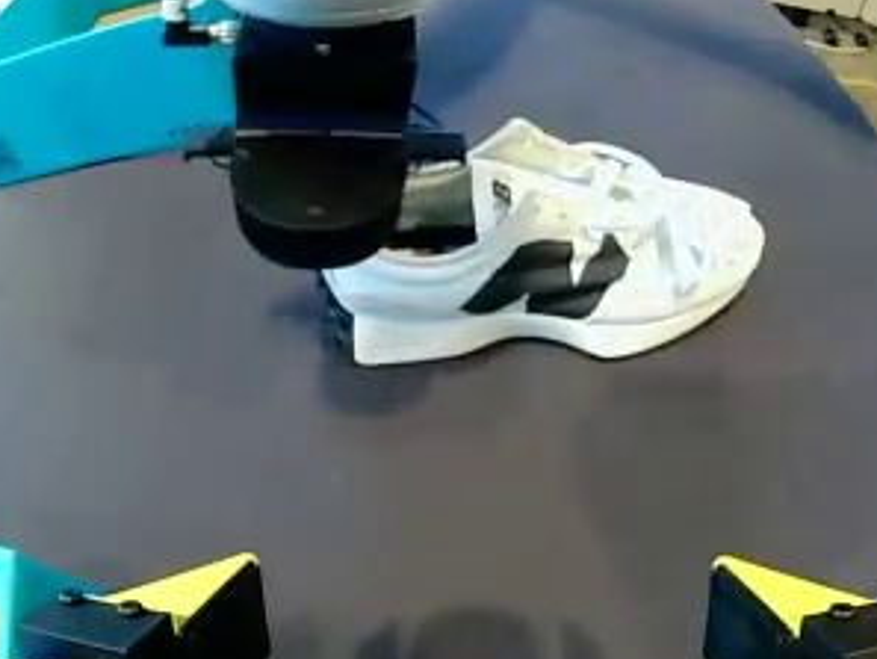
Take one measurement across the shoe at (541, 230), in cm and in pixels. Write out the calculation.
Physical span: about 12.5 cm
Edge pixels: (539, 127), (545, 337)
Apparent span = sqrt((545 - 539)^2 + (337 - 127)^2) = 210 px
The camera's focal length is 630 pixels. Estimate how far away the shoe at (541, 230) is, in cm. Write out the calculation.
Distance = focal length * physical span / apparent span = 630 * 12.5 / 210 = 37.5 cm
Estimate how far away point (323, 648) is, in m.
0.29
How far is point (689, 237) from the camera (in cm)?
37.3
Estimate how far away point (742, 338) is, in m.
0.40
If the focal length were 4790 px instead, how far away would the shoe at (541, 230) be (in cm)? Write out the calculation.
Distance = focal length * physical span / apparent span = 4790 * 12.5 / 210 = 285.1 cm
